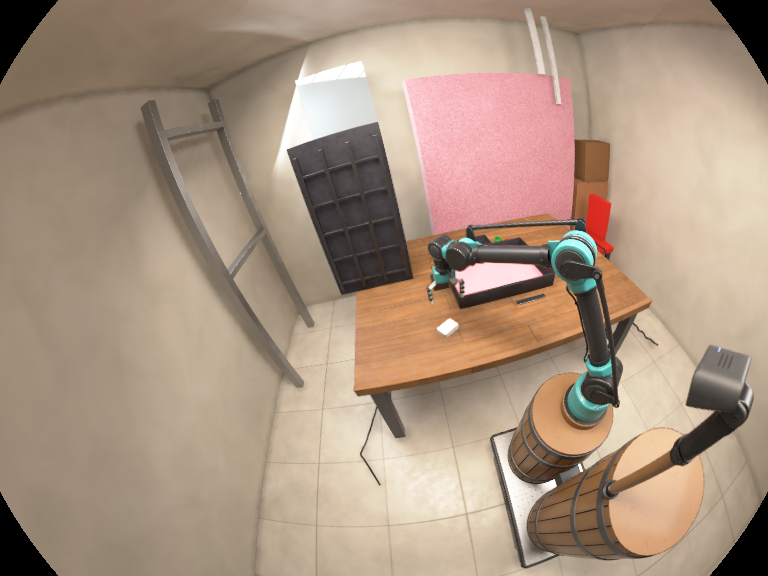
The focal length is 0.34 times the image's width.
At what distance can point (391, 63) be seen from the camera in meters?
1.558

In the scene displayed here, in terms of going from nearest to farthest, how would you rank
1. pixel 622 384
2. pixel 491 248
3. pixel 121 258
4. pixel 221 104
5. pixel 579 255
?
pixel 579 255 → pixel 491 248 → pixel 121 258 → pixel 622 384 → pixel 221 104

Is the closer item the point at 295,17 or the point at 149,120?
the point at 149,120

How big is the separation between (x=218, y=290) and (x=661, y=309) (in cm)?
373.9

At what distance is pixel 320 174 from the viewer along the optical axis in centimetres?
120.7

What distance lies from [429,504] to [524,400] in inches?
36.16

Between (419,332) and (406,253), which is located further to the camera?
(406,253)

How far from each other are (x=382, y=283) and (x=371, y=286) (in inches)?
2.82

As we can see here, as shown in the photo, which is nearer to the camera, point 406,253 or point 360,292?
point 406,253

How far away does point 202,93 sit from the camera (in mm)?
1414

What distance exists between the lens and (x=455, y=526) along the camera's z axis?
3.217ft

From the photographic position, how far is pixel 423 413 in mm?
1637

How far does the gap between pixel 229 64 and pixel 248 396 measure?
2503 millimetres

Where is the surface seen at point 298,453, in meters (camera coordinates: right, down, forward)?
(-0.611, 1.182, 1.545)

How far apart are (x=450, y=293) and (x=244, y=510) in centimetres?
190.8

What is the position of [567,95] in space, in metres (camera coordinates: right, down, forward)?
(1.538, -1.614, 1.385)

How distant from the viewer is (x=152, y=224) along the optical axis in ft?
3.373

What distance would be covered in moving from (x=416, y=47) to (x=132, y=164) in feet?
7.099

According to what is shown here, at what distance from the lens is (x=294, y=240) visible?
2.453 meters

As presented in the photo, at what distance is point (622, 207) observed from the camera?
1752 mm

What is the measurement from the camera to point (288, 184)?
2.120 meters

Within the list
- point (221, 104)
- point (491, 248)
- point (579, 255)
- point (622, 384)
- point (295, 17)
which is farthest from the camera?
point (221, 104)

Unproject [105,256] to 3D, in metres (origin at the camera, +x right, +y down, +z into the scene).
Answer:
(-1.272, -0.144, 0.702)
